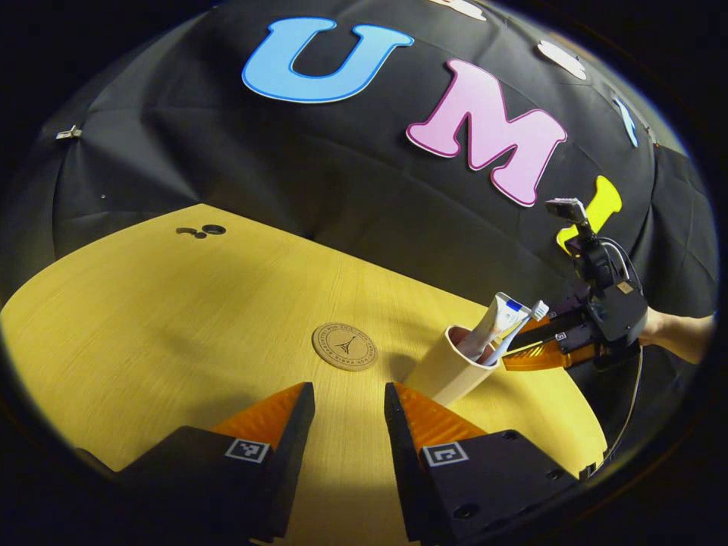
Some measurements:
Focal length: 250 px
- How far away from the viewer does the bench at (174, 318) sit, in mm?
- ~209 mm.
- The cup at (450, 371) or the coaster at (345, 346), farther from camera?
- The coaster.
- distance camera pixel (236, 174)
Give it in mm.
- ~457 mm.
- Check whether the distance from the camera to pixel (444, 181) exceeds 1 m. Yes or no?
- No.
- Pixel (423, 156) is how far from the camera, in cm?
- ~42.9 cm.
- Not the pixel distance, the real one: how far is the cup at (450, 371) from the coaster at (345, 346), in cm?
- ~13.8 cm.
